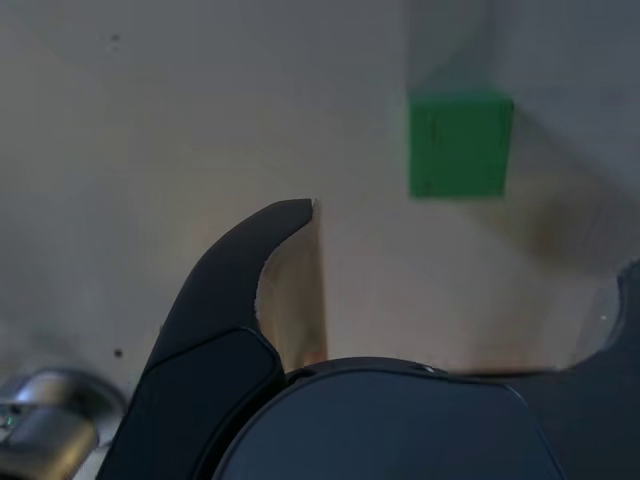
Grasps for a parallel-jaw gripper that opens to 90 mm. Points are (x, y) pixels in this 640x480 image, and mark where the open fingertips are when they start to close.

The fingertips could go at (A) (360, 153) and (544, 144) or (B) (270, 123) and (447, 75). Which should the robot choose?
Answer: A

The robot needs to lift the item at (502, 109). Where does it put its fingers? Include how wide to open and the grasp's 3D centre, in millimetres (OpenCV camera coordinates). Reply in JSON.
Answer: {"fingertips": [[383, 138], [520, 130]], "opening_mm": 63, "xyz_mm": [64, -51, 187]}

